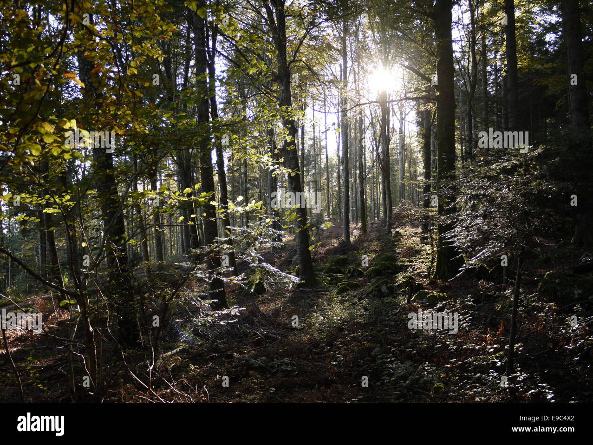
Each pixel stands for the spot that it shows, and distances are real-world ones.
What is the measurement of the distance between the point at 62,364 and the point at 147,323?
3932 millimetres

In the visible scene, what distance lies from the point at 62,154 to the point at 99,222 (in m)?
4.24

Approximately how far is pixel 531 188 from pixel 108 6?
5.38m

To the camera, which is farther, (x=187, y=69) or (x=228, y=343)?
(x=187, y=69)

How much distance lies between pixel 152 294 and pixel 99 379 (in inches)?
45.8

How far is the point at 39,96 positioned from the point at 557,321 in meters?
7.58

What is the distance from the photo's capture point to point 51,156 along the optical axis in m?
3.36

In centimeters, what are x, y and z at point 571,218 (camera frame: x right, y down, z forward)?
(384, -5, 450)

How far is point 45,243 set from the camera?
15342mm

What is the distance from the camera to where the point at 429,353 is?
585 centimetres

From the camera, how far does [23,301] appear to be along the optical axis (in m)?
16.6

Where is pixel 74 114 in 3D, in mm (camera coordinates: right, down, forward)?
(-2390, -1165, 3468)

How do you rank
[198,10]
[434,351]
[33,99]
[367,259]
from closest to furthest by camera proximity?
[33,99]
[198,10]
[434,351]
[367,259]

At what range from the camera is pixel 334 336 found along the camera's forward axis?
293 inches

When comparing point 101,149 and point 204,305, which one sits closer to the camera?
point 204,305

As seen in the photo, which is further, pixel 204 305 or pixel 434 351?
pixel 434 351

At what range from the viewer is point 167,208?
3.98 metres

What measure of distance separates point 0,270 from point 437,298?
46347 mm

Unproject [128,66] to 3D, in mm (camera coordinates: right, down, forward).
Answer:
(-2014, -1876, 3861)

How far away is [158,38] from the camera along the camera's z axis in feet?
13.2

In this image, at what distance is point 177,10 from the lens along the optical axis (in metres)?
9.95

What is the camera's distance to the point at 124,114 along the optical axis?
147 inches

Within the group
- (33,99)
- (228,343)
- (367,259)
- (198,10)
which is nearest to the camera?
(33,99)
